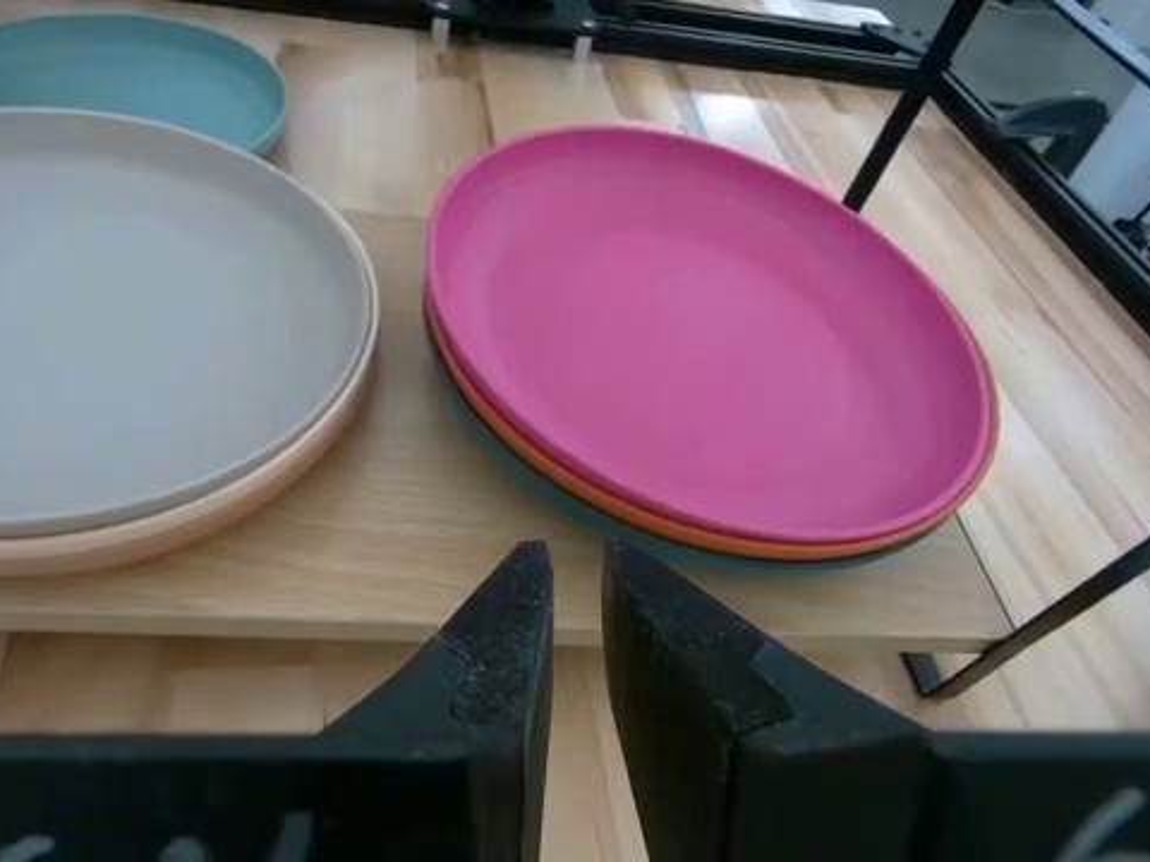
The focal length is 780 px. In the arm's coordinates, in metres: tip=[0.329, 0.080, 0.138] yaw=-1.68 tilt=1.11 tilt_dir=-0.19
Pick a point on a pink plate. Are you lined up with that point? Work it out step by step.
Pink plate: pixel (707, 324)
Going straight down, the gripper lands at: (468, 860)
Gap right in the picture ≈ 0.076 m
Gap up in the picture ≈ 0.169 m
Picture right, in the arm's axes = (cos(yaw), sin(yaw)) = (cos(-1.68), sin(-1.68)) = (-0.109, -0.994)
Picture up, in the arm's axes = (-sin(yaw), cos(yaw)) = (0.994, -0.109)
Move = gap right × picture right + gap up × picture up = 0.076 × (-0.109, -0.994) + 0.169 × (0.994, -0.109) = (0.160, -0.094) m
Goal = tip + move = (0.329, 0.080) + (0.160, -0.094) = (0.489, -0.014) m
Distance to move = √(0.160² + (-0.094)²) = 0.186 m
Lined up (within 0.02 m)? 0.186 ≥ 0.02, so no
